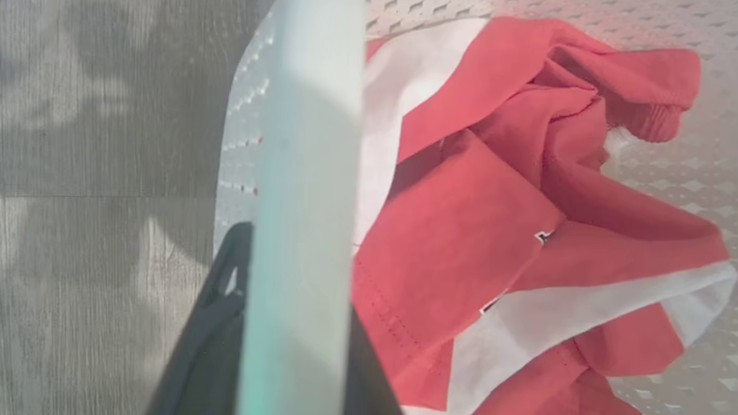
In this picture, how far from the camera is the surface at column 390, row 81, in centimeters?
18.2cm
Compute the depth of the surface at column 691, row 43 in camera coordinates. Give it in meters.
0.230m
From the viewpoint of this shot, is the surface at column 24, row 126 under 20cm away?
no
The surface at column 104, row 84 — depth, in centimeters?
30.4cm
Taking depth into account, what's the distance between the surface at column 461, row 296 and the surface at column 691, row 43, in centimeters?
16.5cm
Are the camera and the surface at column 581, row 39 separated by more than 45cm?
no
